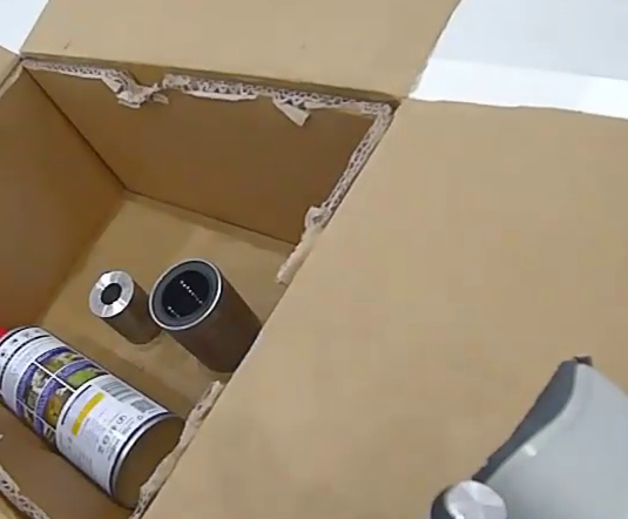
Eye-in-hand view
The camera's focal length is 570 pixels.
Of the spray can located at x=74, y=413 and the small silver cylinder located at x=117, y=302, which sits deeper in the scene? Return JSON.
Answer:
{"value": "small silver cylinder"}
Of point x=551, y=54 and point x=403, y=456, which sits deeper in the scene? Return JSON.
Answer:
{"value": "point x=551, y=54"}
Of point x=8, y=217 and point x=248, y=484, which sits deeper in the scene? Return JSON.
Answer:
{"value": "point x=8, y=217"}
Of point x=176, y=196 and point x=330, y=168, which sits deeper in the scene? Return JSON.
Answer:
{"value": "point x=176, y=196"}
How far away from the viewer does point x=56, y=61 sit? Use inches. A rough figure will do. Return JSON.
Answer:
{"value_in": 15}
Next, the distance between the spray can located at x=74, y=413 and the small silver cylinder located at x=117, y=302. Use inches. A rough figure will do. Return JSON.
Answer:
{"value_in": 4}
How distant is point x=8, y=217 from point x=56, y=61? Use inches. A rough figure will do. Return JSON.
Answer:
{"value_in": 5}
